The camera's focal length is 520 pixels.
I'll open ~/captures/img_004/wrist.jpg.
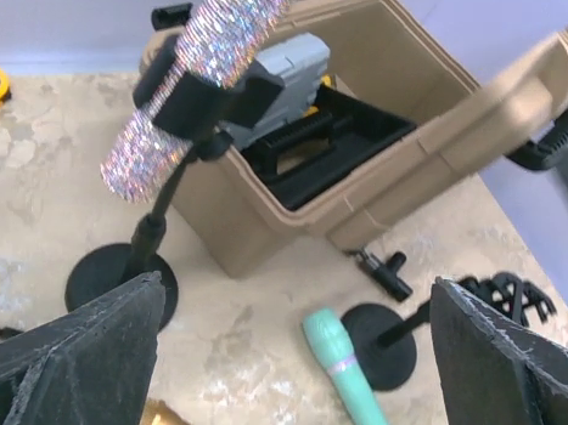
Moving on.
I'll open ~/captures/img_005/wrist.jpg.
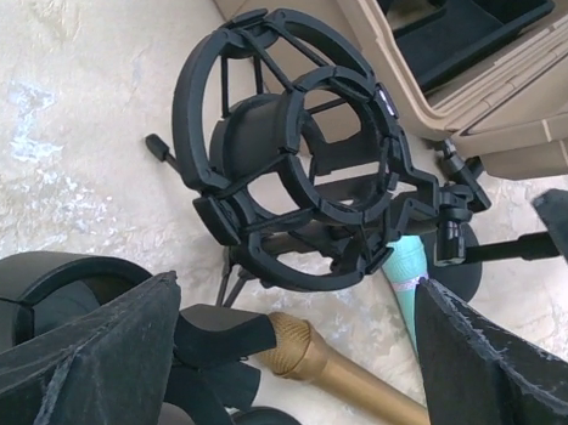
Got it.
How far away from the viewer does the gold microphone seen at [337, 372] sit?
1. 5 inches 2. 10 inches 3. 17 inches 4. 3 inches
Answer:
3
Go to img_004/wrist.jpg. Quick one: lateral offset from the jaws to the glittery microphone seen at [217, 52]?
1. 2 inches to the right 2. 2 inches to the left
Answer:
2
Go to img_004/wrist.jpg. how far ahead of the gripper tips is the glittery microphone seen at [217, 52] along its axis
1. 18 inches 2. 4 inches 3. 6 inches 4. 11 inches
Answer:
3
